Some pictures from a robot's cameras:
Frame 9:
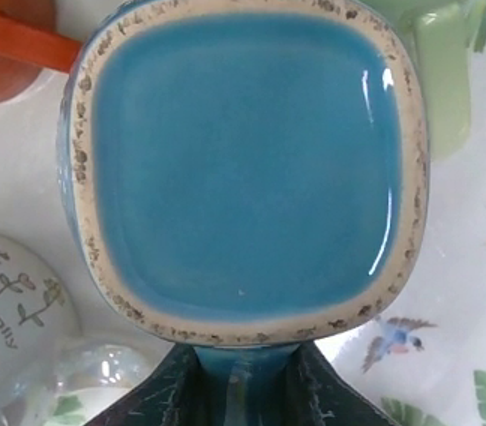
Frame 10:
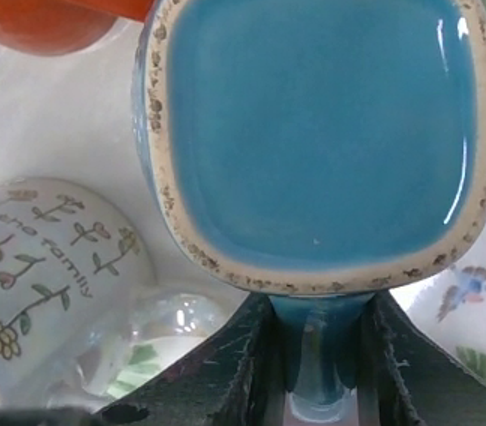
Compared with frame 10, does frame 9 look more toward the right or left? Right
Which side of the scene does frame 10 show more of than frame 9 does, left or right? Left
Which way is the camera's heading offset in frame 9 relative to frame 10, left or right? Right
